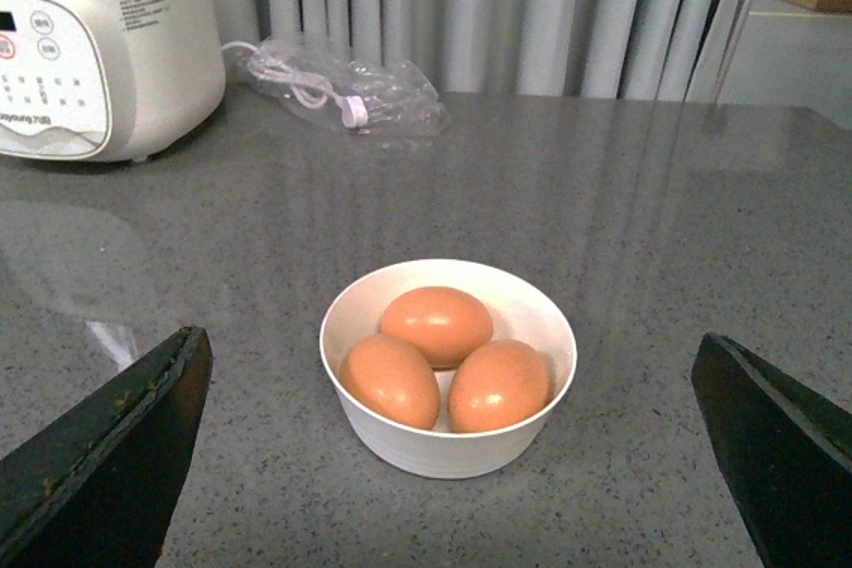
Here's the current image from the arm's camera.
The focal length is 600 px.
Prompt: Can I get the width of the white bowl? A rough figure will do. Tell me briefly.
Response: Around 11 cm, I'd say.

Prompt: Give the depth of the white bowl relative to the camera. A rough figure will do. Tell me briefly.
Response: Looks like 31 cm.

